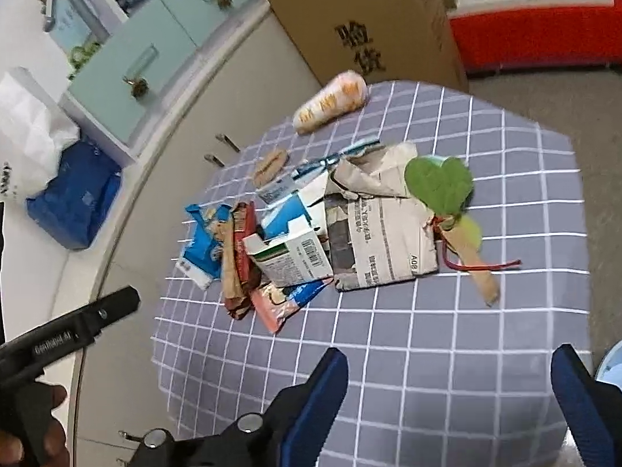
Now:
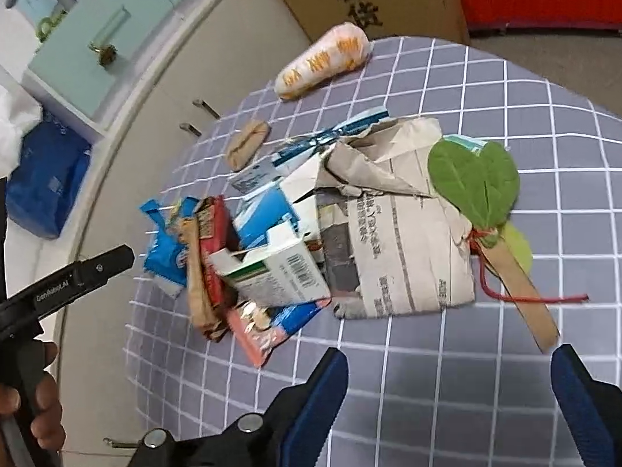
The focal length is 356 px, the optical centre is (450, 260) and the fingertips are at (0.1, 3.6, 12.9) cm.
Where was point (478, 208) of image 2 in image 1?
[438, 201]
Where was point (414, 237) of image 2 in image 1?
[395, 227]
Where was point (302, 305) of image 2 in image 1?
[311, 283]
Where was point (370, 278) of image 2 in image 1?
[362, 257]
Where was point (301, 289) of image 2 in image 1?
[311, 268]
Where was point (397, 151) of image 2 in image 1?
[384, 168]
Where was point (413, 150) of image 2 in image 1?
[396, 166]
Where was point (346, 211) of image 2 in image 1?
[346, 210]
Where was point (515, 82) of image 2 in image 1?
[477, 114]
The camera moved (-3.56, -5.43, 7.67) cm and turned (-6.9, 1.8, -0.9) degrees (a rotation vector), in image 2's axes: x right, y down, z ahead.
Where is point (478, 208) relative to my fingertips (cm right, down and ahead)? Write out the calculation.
Match in image 1: (438, 201)
Lens distortion: small
With the camera's turn undone = (438, 201) rotated by (6.9, -1.8, 0.9) degrees = (428, 155)
Disparity in y = 155 − 208 = -53 px
Pixels from centre = 155 − 260 = -105 px
Depth = (focal length × move down − pixels from centre × move ahead) ÷ disparity = (356 × (-5.43) − (-105) × 7.67) ÷ (-53) = (-1933.08 − (-805.35)) ÷ (-53) = -1127.73 ÷ (-53) = 21.3 cm
Right of the camera = (x − centre x) × depth ÷ focal length = (478 − 450) × 21.3 ÷ 356 = 1.7 cm
Down from the camera = (y − centre y) × depth ÷ focal length = (208 − 260) × 21.3 ÷ 356 = -3.1 cm
Offset = (right, down, depth) − fingertips = (1.7, -3.1, 21.3) − (0.1, 3.6, 12.9) = (1.6, -6.7, 8.4) cm
Would the fingertips close on that exact spot? no
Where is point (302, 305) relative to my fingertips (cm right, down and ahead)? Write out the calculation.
Match in image 1: (311, 283)
Lens distortion: small
With the camera's turn undone = (311, 283) rotated by (6.9, -1.8, 0.9) degrees = (298, 238)
Disparity in y = 238 − 305 = -67 px
Pixels from centre = 238 − 260 = -22 px
Depth = (focal length × move down − pixels from centre × move ahead) ÷ disparity = (356 × (-5.43) − (-22) × 7.67) ÷ (-67) = (-1933.08 − (-168.74)) ÷ (-67) = -1764.34 ÷ (-67) = 26.3 cm
Right of the camera ≈ -11.7 cm
Down from the camera ≈ 3.6 cm
Offset = (right, down, depth) − fingertips = (-11.7, 3.6, 26.3) − (0.1, 3.6, 12.9) = (-11.8, 0.0, 13.4) cm
Would the fingertips close on that exact spot? no
